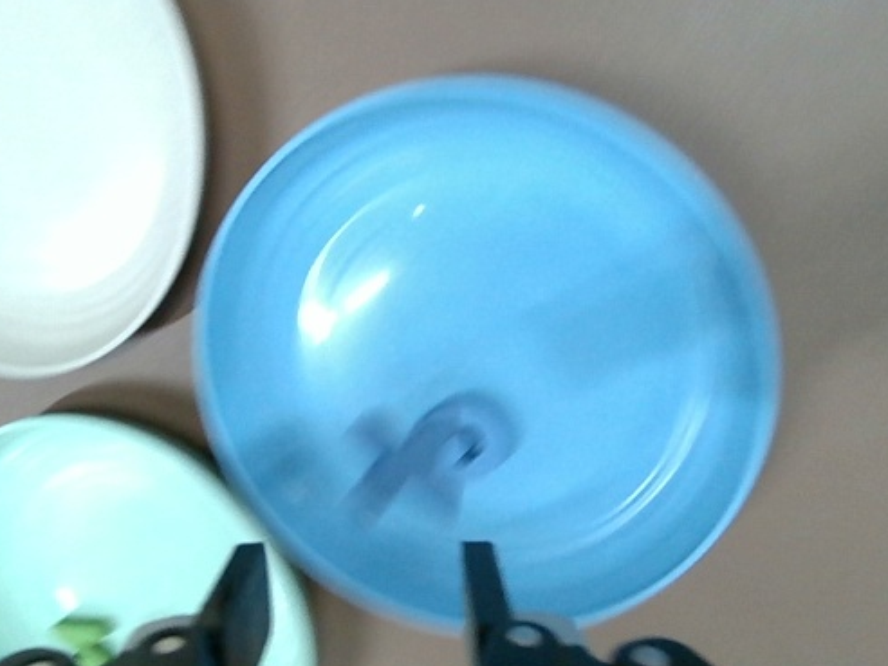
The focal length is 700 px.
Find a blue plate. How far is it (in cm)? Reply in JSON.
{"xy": [484, 320], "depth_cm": 25.1}
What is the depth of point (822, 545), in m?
0.244
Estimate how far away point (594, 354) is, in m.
0.242
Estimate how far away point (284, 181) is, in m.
0.245
